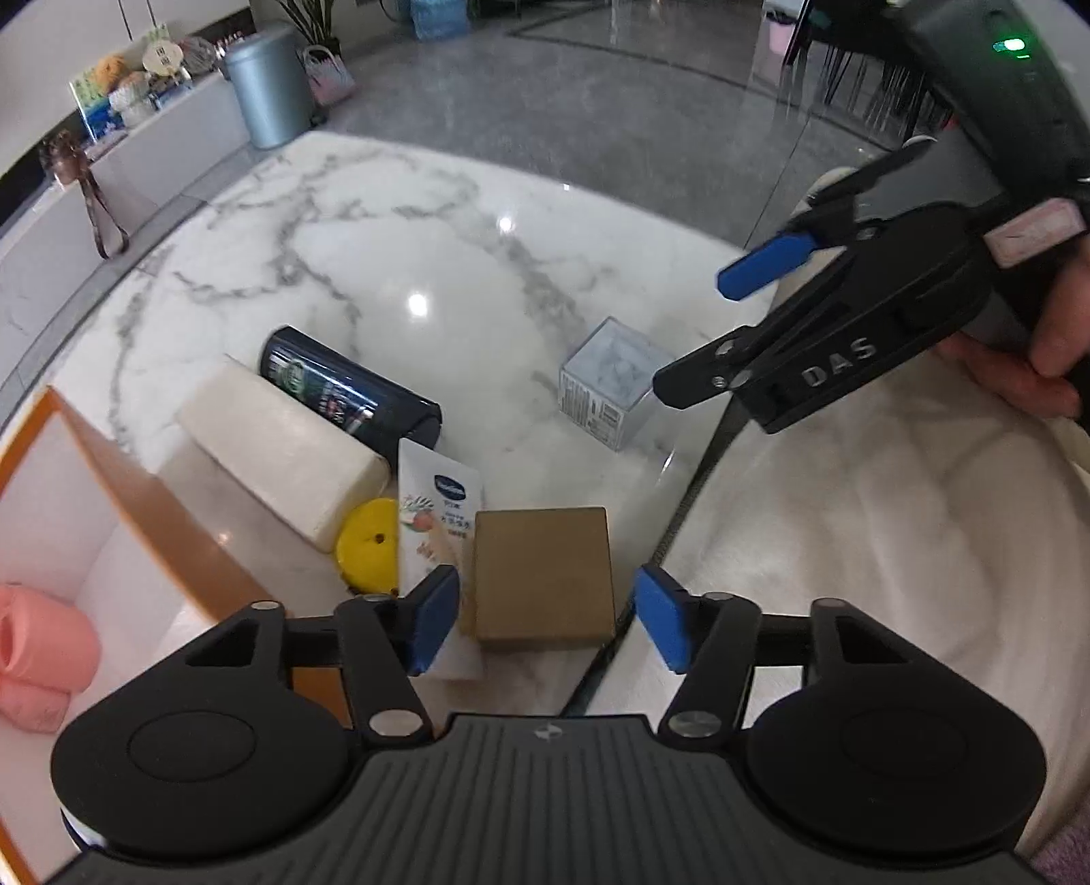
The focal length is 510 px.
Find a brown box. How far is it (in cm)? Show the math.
Position in the image: (543, 582)
Edges: (542, 509), (546, 646)
Span in the image = √((546 - 542)² + (646 - 509)²) = 137 px
True span ≈ 6.0 cm
Depth = focal length · true span / span in the image = 510 · 6.0 / 137 = 22.3 cm
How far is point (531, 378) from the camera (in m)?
0.32
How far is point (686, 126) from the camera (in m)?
1.28
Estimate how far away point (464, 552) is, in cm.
23.5
